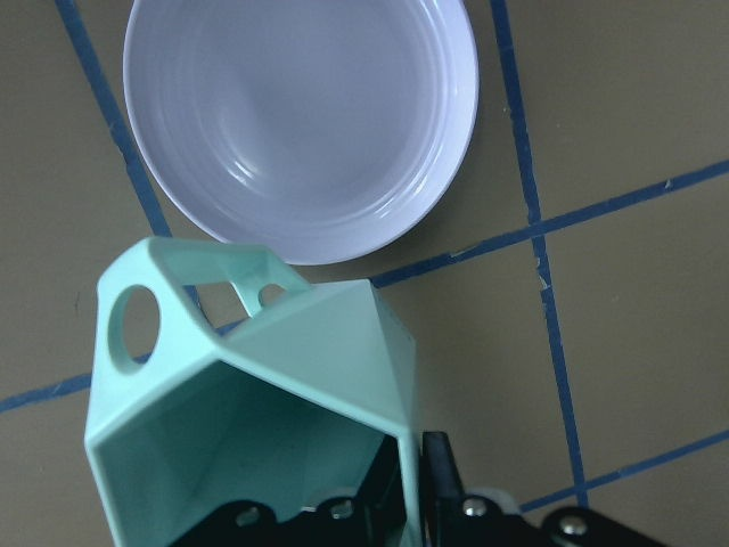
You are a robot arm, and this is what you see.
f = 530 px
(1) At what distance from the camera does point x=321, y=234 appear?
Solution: 0.338 meters
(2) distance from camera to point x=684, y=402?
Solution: 0.446 meters
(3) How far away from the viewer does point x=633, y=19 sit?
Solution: 0.338 meters
